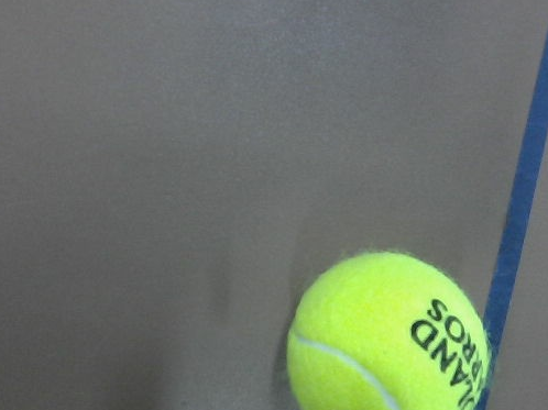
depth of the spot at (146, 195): 0.21 metres
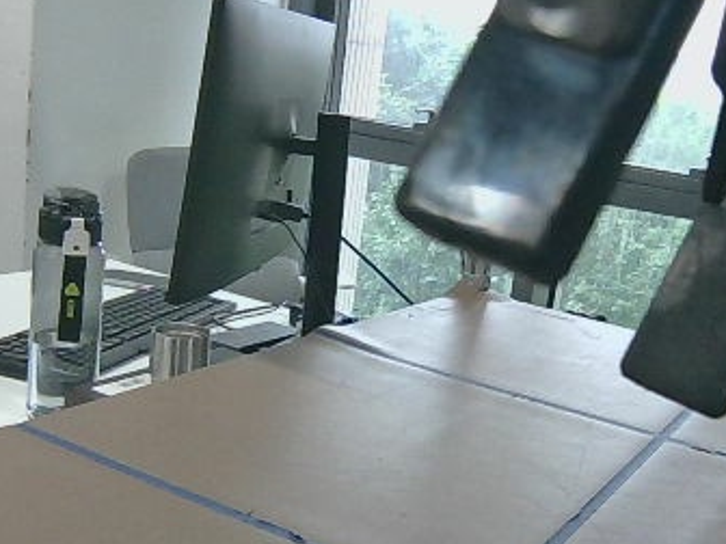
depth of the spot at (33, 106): 2.27 metres
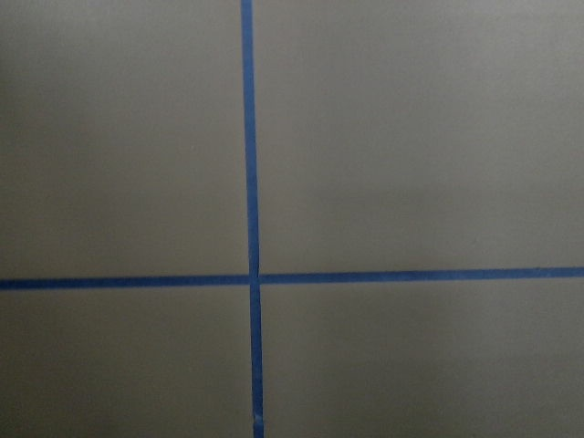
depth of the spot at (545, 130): 0.39 metres
